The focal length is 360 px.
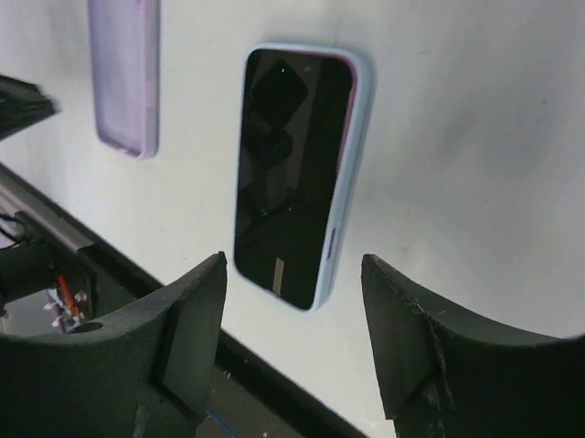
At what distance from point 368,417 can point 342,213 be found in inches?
5.34

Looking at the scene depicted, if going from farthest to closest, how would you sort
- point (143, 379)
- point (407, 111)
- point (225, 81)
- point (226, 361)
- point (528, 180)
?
point (226, 361) → point (225, 81) → point (407, 111) → point (528, 180) → point (143, 379)

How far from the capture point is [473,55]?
0.473 ft

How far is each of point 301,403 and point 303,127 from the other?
0.665ft

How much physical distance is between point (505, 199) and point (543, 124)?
3.2cm

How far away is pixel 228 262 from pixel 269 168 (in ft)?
0.305

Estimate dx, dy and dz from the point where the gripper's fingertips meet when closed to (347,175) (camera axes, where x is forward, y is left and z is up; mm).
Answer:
(35, -28, 41)

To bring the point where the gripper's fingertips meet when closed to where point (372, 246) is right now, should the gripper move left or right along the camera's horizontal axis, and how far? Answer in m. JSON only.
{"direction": "right", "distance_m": 0.042}

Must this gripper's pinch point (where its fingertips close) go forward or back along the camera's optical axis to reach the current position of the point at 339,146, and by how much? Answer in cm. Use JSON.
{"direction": "forward", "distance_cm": 2.8}

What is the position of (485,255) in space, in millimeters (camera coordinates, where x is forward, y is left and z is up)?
(161, -86, -15)

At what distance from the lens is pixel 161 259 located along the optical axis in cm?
32.3

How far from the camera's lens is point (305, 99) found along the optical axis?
0.598ft

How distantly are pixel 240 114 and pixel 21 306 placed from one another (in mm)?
646

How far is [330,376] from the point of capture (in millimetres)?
238

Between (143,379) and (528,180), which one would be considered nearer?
(143,379)

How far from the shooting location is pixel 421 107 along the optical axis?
161 mm

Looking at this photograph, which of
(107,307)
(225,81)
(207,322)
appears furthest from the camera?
(107,307)

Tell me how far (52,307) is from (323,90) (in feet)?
1.768

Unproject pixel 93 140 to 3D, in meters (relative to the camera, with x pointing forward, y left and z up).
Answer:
(0.340, 0.195, 0.077)

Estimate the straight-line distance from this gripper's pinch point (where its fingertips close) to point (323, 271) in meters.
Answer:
0.059

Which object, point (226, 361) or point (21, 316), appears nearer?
point (226, 361)

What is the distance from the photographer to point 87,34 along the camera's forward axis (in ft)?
0.986

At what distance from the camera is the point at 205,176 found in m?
0.260

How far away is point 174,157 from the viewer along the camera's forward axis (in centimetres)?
27.5

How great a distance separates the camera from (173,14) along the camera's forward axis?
23.7 centimetres

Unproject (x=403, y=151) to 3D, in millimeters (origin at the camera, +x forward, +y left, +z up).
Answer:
(171, -51, 33)

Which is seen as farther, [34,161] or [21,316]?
[21,316]
